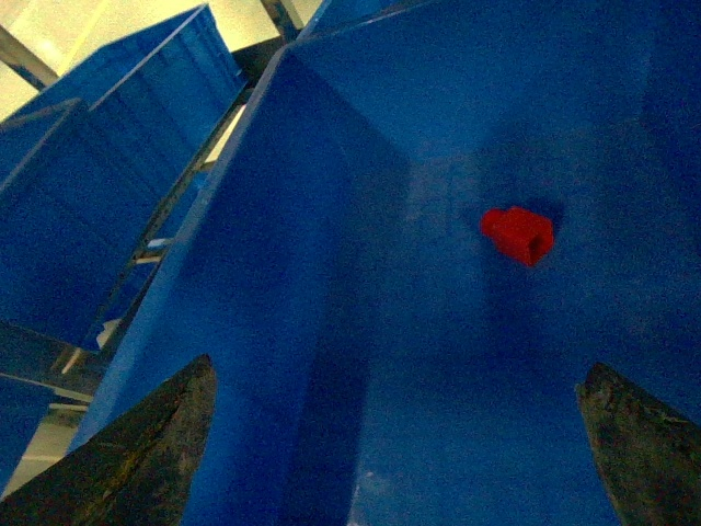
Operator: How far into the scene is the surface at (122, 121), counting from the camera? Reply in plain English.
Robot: It's 649 mm away.
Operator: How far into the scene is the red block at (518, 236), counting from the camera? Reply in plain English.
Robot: It's 363 mm away.
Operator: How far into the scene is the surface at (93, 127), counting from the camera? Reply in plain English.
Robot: It's 595 mm away.
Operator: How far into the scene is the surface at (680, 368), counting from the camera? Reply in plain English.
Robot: It's 289 mm away.
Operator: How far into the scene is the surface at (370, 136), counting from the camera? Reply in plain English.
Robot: It's 496 mm away.
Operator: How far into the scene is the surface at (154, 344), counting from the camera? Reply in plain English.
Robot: It's 242 mm away.
